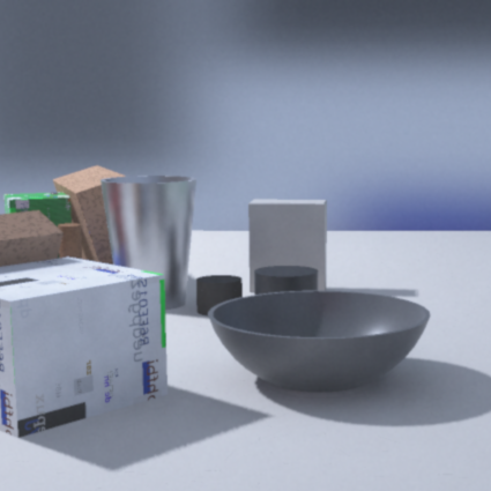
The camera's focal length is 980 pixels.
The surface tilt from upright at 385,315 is 29°.
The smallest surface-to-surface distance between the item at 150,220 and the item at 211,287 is 18 mm.
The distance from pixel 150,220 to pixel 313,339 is 294 mm.
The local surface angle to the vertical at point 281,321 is 34°.
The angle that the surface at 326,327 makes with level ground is 51°.
